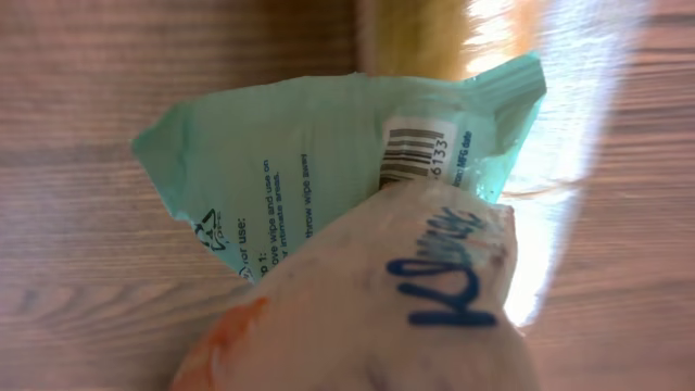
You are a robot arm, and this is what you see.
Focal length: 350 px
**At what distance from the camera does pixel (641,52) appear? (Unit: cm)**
12.7 cm

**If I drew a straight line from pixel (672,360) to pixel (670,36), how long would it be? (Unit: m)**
0.243 m

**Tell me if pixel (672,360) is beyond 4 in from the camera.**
Yes

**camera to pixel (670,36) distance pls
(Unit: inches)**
4.9 in

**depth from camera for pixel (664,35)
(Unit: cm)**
12.3 cm

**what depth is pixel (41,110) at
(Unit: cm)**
14.2 cm

